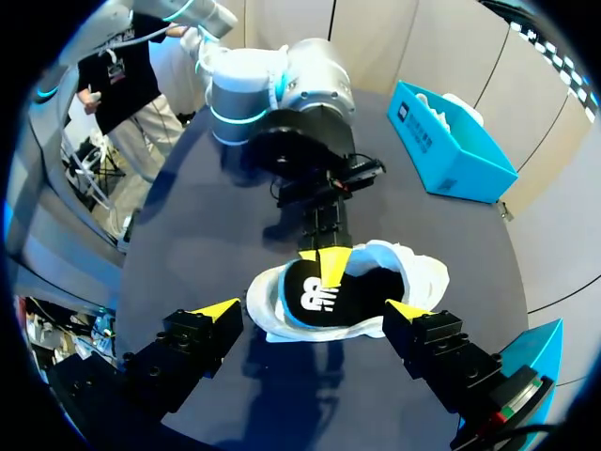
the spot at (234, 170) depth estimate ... 0.372 meters
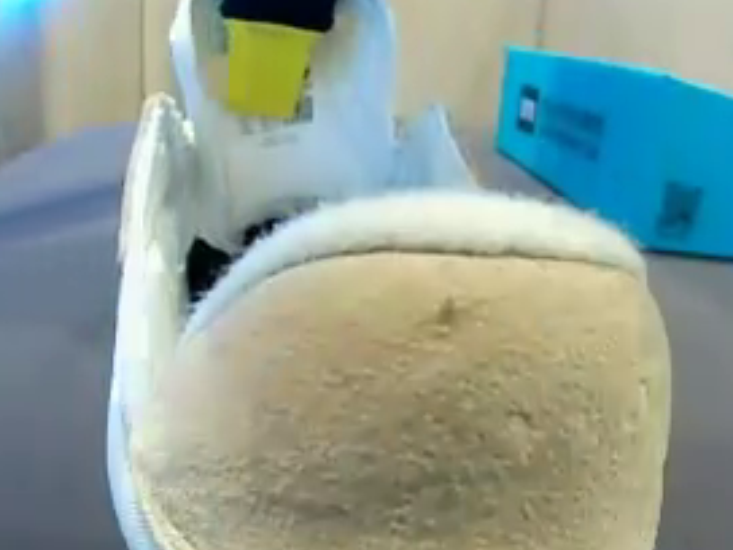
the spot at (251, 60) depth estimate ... 0.131 meters
